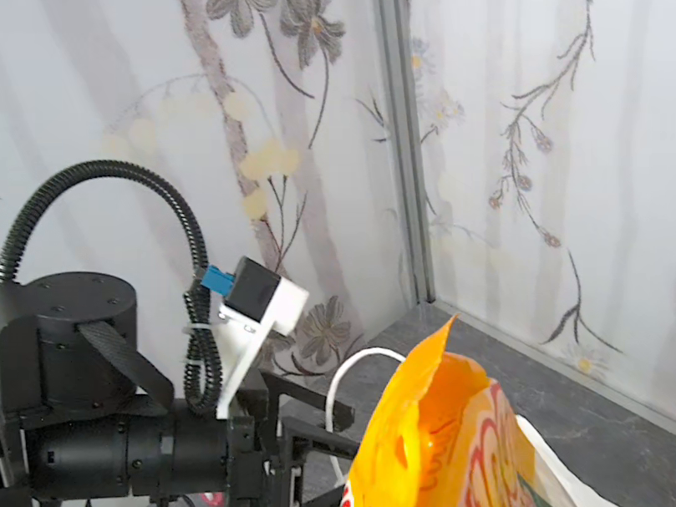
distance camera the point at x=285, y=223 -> 82.2 cm
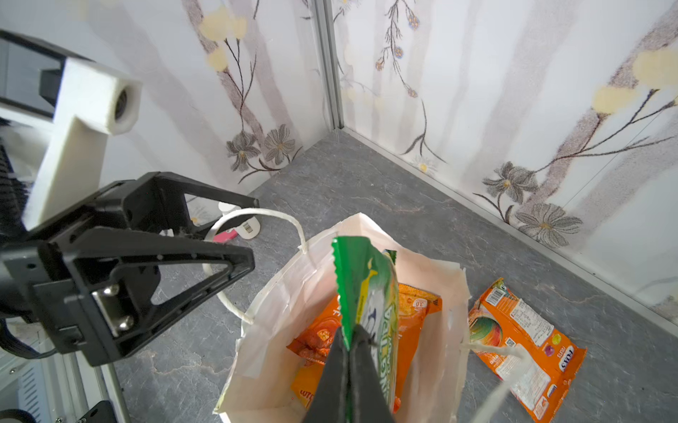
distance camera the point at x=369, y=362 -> 7.6 cm
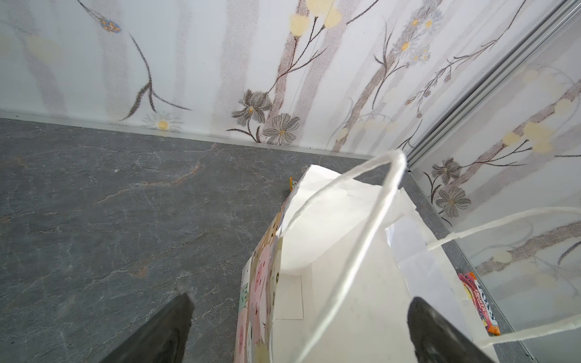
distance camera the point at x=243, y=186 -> 48.5 cm
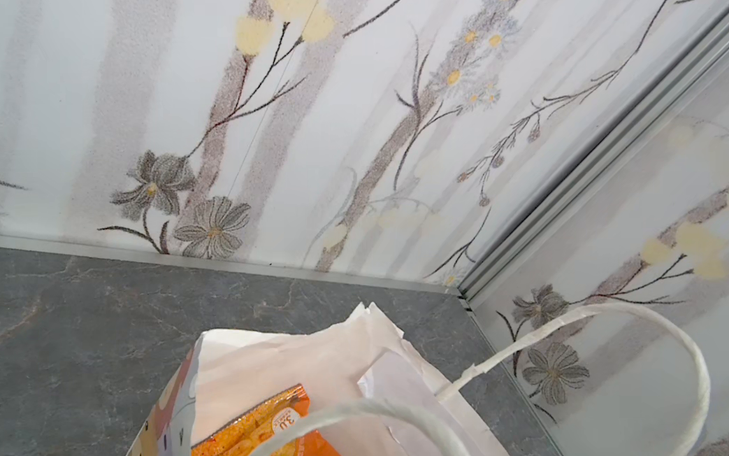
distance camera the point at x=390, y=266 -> 87.6 cm
